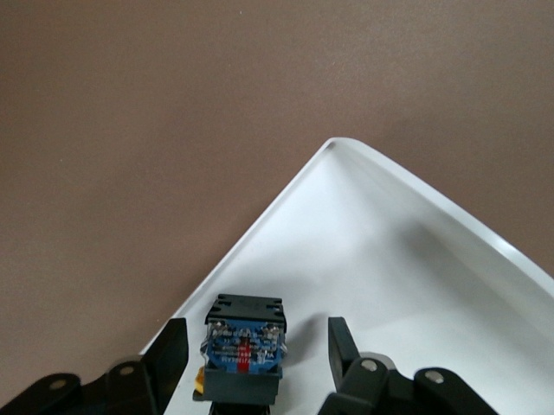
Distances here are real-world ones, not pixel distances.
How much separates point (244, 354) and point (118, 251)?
150 millimetres

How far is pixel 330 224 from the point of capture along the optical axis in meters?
0.166

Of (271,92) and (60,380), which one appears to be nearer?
(60,380)

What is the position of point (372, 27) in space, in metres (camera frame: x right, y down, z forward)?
(0.064, -0.125, 0.228)

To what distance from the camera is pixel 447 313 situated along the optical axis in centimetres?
17.1

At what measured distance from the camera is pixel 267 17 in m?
0.226

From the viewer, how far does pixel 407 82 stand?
233 millimetres

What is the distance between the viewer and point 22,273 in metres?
0.245

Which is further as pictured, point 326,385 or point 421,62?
point 421,62

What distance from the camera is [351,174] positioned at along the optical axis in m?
0.159

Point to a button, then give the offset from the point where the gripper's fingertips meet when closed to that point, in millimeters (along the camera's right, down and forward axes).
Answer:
[245,355], offset (-3, 2, -24)

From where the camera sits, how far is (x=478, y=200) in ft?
0.798

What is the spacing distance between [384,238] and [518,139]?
0.154 metres

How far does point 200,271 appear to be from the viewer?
246 mm

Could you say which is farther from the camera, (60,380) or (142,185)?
(142,185)

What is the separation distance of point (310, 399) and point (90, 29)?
27.0 cm

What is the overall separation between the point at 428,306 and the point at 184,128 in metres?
0.189

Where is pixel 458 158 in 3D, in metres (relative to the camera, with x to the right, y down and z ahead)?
(0.129, -0.036, 0.240)
